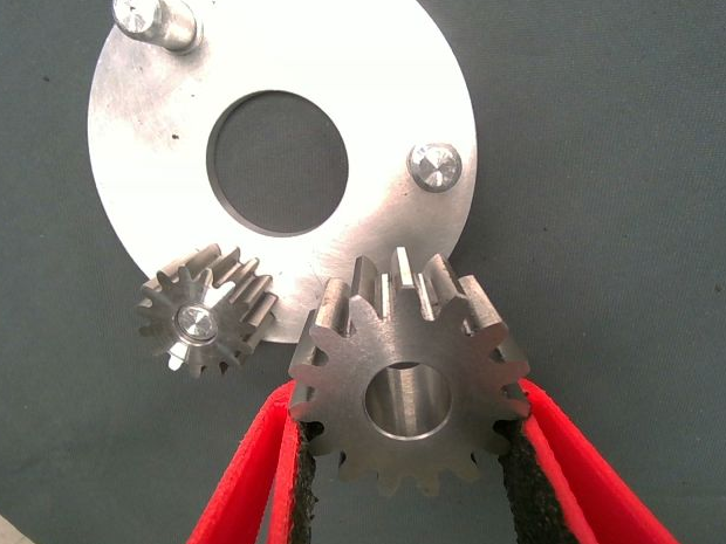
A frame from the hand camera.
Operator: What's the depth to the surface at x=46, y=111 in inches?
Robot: 6.3 inches
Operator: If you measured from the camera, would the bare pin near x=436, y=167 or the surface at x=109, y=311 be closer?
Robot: The bare pin near x=436, y=167
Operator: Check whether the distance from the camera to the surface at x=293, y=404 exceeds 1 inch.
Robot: Yes
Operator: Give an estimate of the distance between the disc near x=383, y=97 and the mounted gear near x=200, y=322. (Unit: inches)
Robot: 3.7 inches
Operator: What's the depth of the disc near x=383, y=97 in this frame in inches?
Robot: 5.7 inches
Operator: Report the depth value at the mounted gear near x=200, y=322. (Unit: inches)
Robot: 5.7 inches
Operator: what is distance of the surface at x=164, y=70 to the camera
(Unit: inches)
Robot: 5.8 inches
